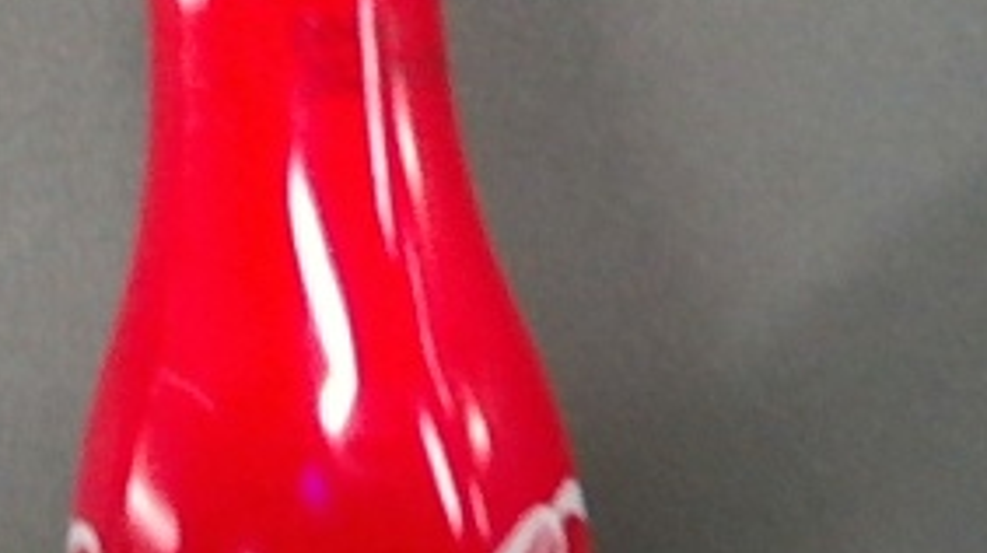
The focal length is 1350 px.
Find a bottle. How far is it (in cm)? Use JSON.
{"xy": [330, 551], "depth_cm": 11.3}
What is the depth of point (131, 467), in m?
0.118
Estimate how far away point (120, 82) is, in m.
0.149
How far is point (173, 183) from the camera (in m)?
0.119
